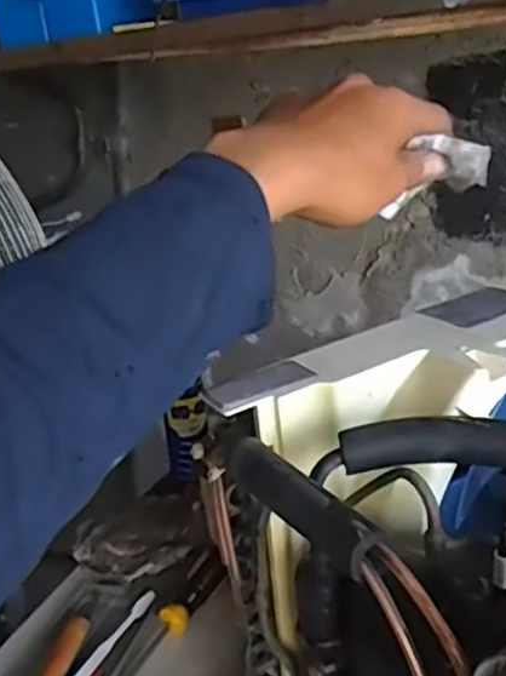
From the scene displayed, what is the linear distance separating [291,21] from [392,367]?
1.513 ft

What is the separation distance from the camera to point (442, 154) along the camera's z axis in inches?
17.43

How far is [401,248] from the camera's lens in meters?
1.355

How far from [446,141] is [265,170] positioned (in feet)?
0.500

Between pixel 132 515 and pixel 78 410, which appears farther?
pixel 132 515

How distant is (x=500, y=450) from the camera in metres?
0.367

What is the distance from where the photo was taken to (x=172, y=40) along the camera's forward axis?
84.6 cm

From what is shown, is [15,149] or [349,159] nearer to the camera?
[349,159]

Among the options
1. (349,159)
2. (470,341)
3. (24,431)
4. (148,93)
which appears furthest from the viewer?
(148,93)

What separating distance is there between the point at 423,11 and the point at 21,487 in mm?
634

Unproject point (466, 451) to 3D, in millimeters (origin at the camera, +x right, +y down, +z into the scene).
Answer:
(111, 59, 375)

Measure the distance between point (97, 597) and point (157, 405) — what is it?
1.518 ft

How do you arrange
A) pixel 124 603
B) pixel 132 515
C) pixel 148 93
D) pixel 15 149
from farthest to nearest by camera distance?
pixel 15 149 > pixel 148 93 > pixel 132 515 > pixel 124 603

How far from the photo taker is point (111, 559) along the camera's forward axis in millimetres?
779

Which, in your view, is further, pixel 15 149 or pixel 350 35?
pixel 15 149

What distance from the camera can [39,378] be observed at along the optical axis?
0.276 metres

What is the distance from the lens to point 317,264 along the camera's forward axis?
1443 mm

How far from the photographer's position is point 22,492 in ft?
0.907

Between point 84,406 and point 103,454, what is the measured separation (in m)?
0.032

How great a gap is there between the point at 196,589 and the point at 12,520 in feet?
1.506

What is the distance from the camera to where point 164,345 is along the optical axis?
0.322m

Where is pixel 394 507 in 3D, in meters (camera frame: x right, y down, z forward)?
(0.085, 0.101, 0.437)

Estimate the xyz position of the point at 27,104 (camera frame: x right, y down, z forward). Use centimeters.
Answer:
(-41.5, -42.9, 132.3)
